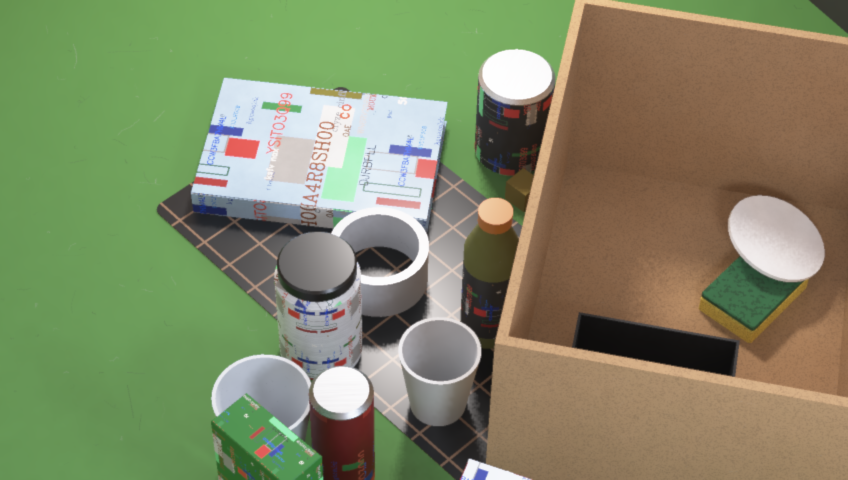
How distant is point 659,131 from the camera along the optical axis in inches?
69.01

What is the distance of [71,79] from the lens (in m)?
1.89

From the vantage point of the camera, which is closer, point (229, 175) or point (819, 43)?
point (819, 43)

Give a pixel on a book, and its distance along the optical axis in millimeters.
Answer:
(317, 154), 1784 millimeters

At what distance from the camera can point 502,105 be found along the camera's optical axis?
173.0 centimetres

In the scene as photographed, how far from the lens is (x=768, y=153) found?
1744 mm

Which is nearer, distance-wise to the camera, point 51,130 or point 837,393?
point 837,393

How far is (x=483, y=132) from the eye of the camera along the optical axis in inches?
70.00

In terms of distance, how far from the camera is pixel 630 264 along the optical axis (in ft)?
5.69

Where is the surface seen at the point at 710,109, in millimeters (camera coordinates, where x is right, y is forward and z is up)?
(269, 1716, 123)

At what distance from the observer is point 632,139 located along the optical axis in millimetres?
1769

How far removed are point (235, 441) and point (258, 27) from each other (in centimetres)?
65.5

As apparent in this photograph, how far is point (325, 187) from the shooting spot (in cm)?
175.7

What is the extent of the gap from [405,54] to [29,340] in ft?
1.67

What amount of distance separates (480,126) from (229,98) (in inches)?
10.13

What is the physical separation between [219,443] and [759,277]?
21.81 inches

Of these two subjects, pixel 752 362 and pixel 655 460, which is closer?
pixel 655 460

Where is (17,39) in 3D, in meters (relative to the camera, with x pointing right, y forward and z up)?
(-0.428, 1.921, 0.211)
